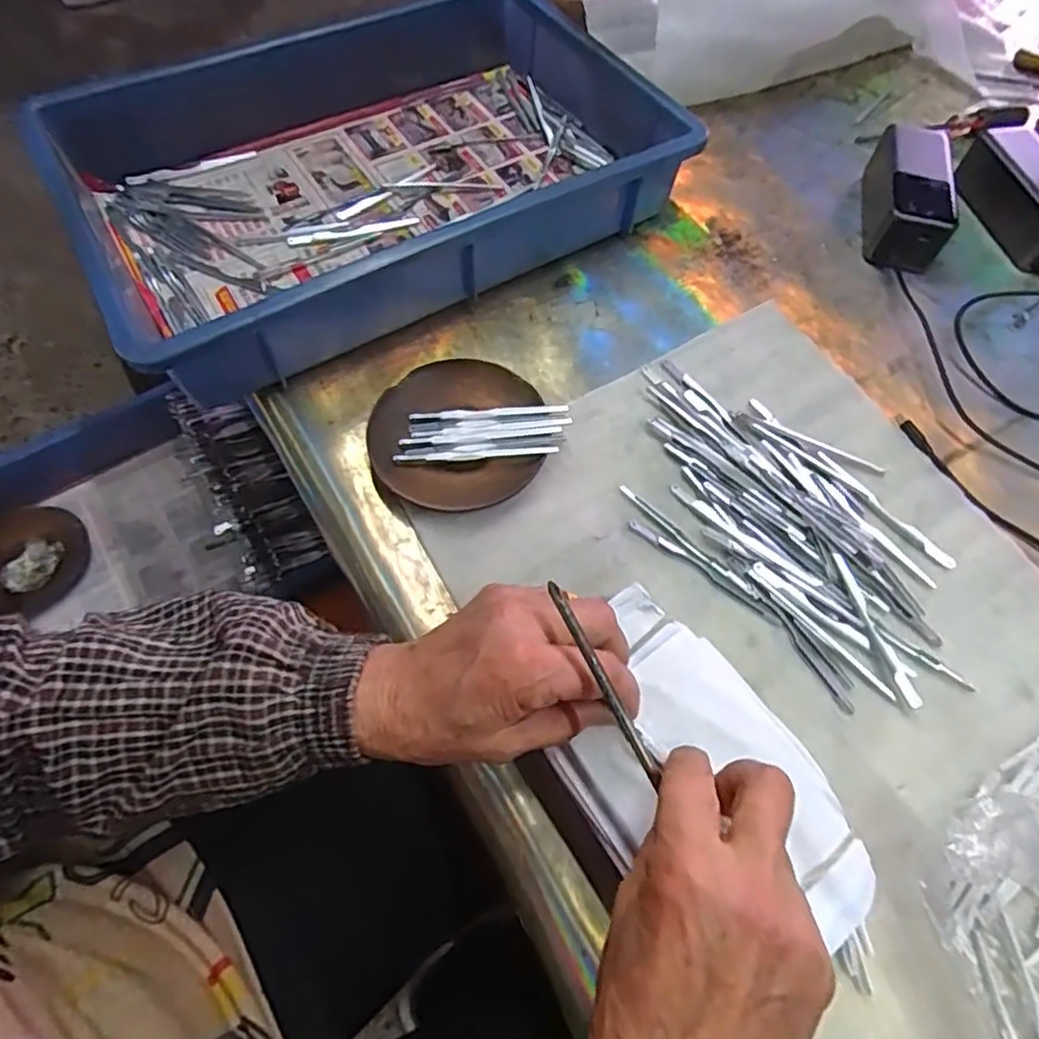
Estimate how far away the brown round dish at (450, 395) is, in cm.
42.0
